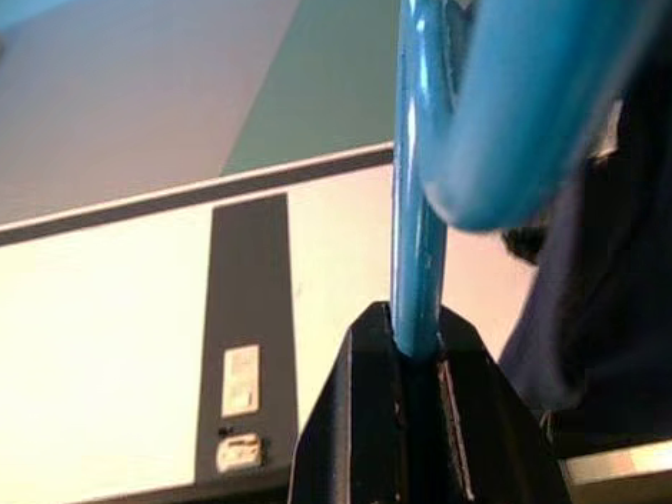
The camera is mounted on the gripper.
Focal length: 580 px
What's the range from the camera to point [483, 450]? 6.8 centimetres.
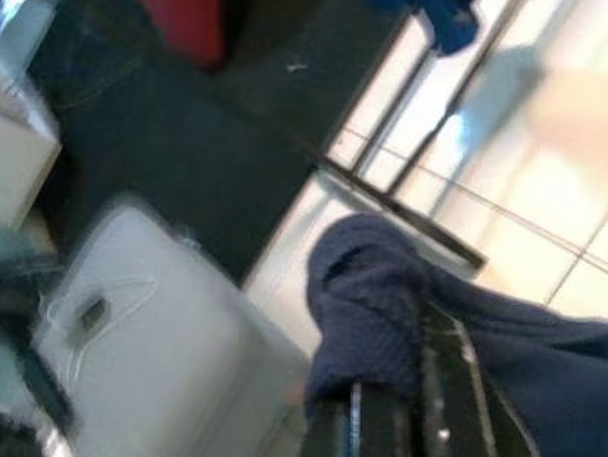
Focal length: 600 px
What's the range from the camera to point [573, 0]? 104.9 centimetres.
